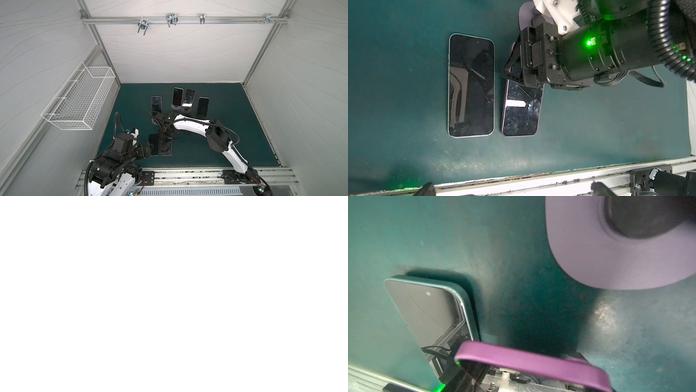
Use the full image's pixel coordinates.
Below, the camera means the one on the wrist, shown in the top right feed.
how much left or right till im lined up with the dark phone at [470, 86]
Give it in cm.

6.3cm left

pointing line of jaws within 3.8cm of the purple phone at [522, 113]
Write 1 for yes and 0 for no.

0

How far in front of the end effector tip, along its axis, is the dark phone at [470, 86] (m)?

0.179m

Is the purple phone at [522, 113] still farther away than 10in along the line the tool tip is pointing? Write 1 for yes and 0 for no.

0

